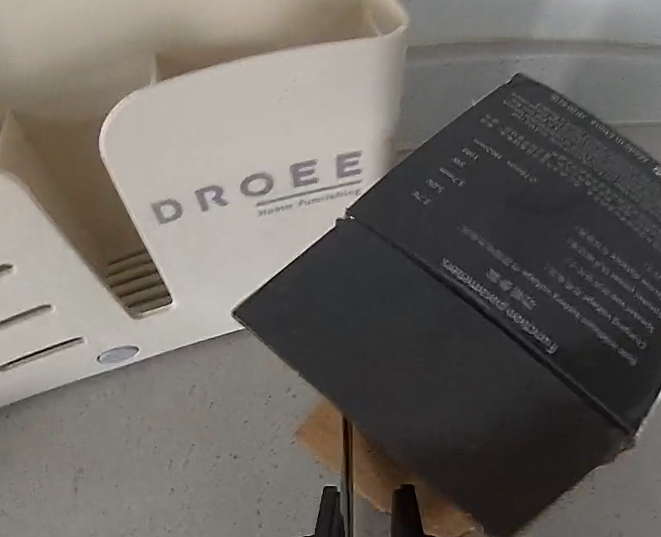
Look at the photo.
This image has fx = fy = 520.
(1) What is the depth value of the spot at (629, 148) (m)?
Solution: Estimated at 0.123 m.
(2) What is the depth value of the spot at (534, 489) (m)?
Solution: Estimated at 0.078 m.
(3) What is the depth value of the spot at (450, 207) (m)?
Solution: Estimated at 0.110 m.
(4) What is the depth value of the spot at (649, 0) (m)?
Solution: Estimated at 0.202 m.
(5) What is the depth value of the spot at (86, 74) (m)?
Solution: Estimated at 0.124 m.
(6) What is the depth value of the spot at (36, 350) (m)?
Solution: Estimated at 0.155 m.
